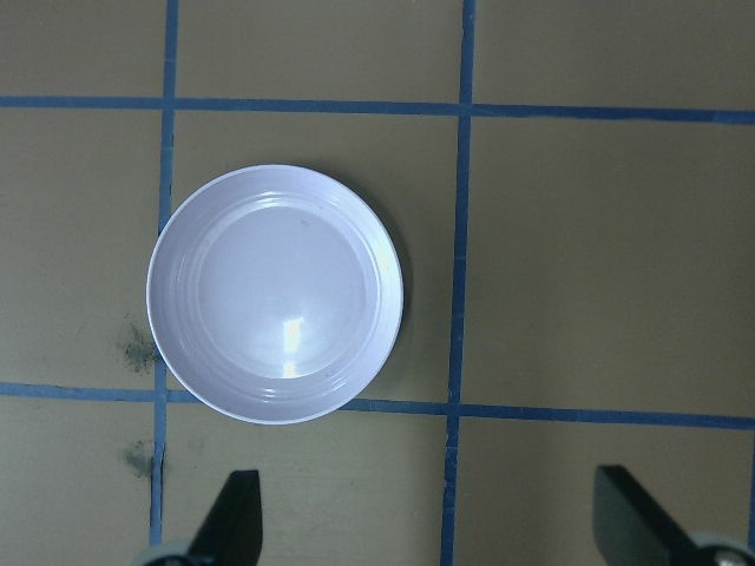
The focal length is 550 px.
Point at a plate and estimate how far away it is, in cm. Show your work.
Position in the image: (276, 291)
Opposite edges: (274, 165), (274, 423)
Apparent size = 423 - 165 = 258 px
Real size ~ 20.0 cm
Depth = focal length * real size / apparent size = 550 * 20.0 / 258 = 42.6 cm
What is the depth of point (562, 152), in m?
0.431
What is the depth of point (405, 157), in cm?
43.8
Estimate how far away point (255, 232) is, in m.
0.441
